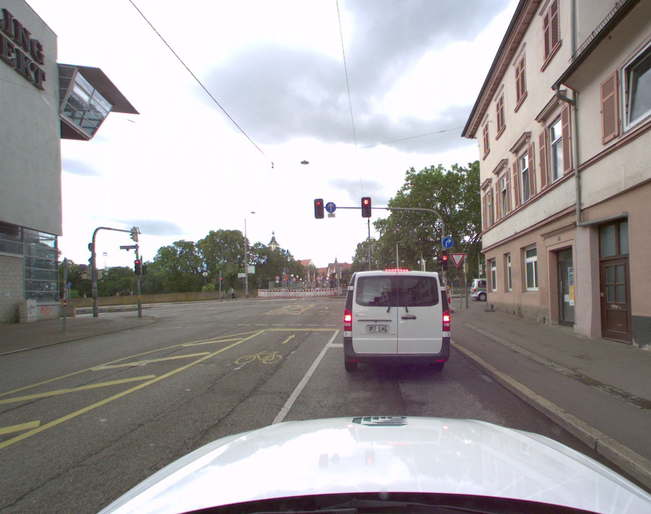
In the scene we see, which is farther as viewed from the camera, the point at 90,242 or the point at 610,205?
the point at 90,242

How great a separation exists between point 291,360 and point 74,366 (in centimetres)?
446

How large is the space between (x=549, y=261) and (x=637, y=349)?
182 inches

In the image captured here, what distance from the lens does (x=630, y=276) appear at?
6.60 m

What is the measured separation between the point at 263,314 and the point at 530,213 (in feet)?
46.2

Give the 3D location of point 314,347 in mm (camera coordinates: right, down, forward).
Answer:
(-246, 2337, 8601)

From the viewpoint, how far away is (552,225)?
1014 cm

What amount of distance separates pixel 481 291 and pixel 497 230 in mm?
10640

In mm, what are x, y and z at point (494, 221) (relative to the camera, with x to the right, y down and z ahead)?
(8781, -1850, 16394)

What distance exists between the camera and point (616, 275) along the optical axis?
743cm

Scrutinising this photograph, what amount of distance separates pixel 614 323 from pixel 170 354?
11.1 meters

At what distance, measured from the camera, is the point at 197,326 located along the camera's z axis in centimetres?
1468

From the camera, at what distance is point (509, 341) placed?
26.3ft

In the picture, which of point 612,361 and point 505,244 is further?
point 505,244

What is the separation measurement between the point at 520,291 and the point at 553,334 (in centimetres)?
474

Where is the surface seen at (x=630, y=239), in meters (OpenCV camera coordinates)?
(6.91, -0.42, 6.66)

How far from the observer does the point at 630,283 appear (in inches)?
260

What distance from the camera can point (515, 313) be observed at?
528 inches

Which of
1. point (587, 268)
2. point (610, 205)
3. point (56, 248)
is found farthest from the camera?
point (56, 248)

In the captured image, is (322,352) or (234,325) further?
(234,325)

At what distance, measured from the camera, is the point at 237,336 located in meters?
10.9

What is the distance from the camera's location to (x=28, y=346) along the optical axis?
11.8 metres

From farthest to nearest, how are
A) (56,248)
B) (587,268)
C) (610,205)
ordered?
(56,248) > (587,268) > (610,205)
